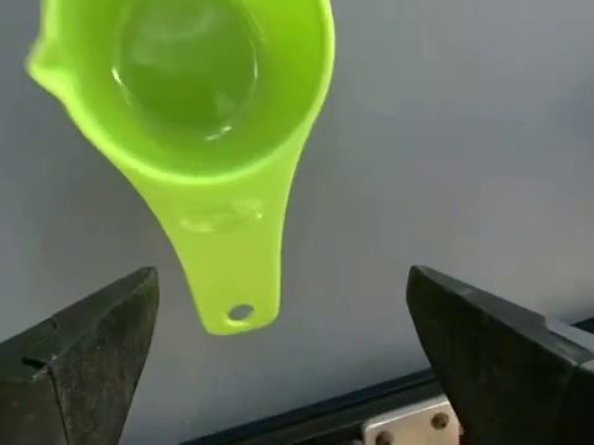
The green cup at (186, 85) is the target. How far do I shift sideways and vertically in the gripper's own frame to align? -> Move 3.7 cm left and 5.1 cm up.
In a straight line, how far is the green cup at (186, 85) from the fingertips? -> I'd put it at 9.1 cm.
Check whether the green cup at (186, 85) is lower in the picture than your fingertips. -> No.
